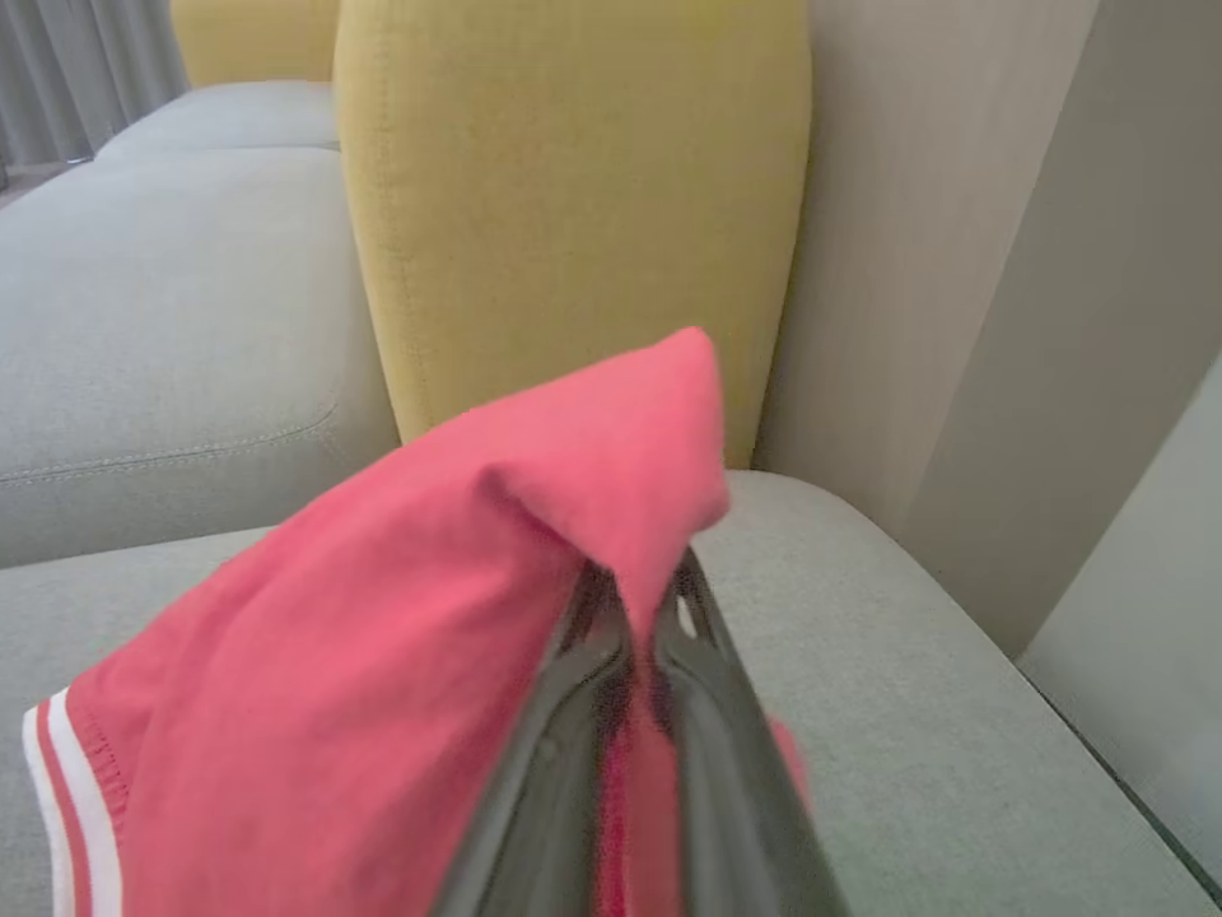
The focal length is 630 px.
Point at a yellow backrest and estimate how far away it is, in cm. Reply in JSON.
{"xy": [569, 190], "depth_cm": 37.6}
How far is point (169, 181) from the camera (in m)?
0.95
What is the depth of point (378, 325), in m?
0.45
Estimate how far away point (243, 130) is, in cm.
139.4
